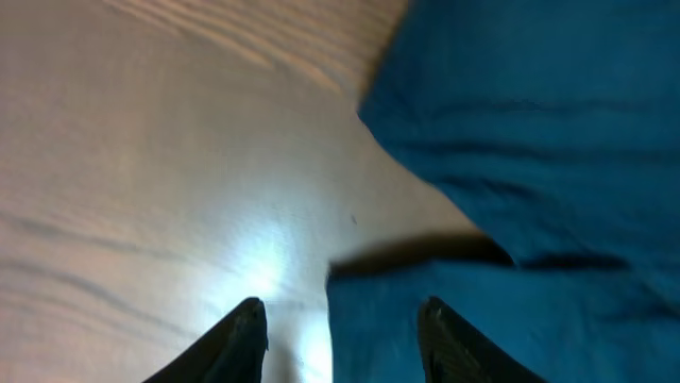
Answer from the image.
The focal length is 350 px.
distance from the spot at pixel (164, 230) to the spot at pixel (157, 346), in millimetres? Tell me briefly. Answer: Estimated: 112 mm.
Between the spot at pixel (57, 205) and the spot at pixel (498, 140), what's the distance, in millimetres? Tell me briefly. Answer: approx 387 mm
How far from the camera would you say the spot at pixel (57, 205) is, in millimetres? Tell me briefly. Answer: Looks like 298 mm.
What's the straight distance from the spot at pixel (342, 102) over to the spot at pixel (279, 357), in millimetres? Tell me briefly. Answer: The distance is about 240 mm.
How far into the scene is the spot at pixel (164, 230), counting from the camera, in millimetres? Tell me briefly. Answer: It's roughly 303 mm from the lens.
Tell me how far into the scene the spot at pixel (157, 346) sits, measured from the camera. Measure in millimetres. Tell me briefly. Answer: 319 mm or so.
